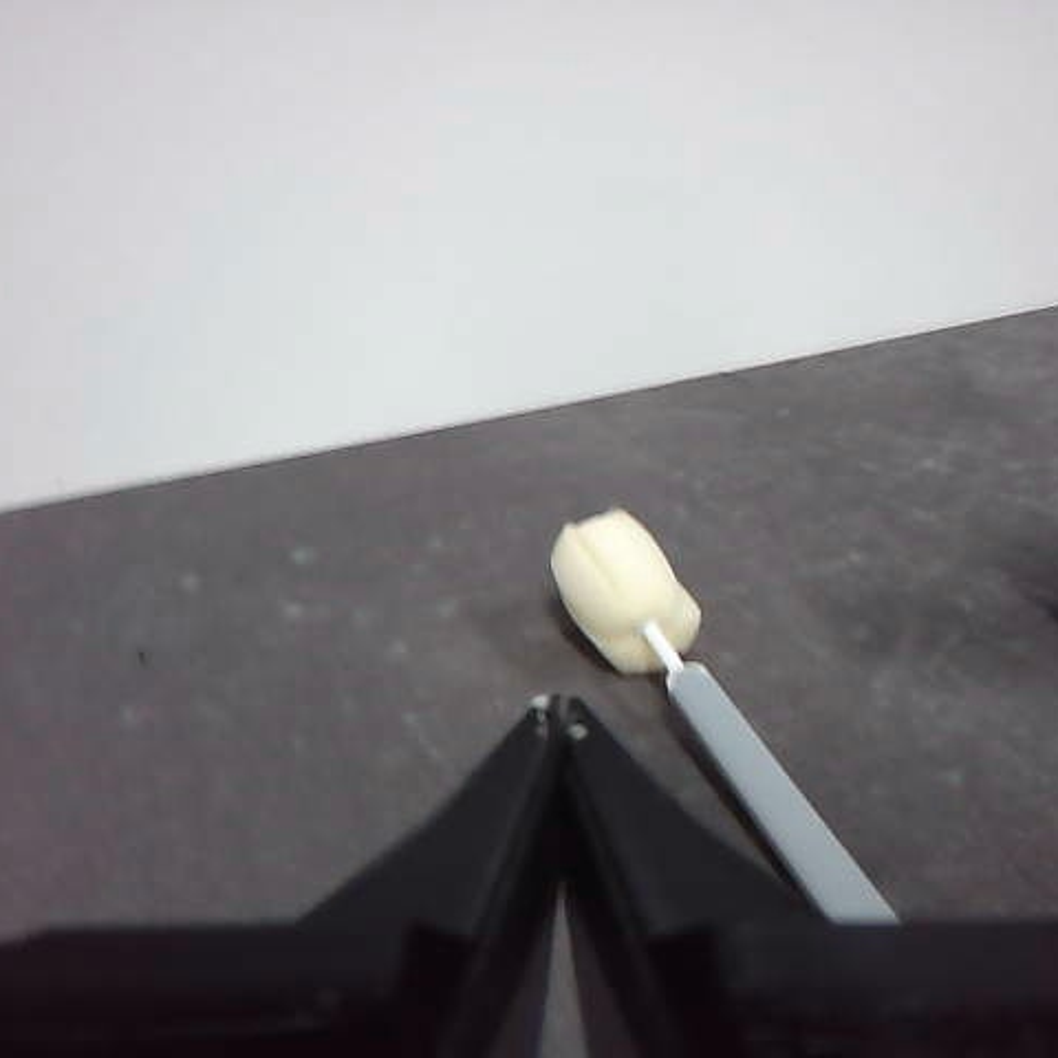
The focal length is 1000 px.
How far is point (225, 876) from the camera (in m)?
0.36
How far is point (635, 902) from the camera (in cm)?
8.2
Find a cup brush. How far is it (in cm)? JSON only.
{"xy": [622, 594], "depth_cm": 45.1}
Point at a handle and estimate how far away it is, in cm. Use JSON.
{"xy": [818, 860], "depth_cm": 32.4}
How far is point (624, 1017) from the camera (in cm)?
8.5
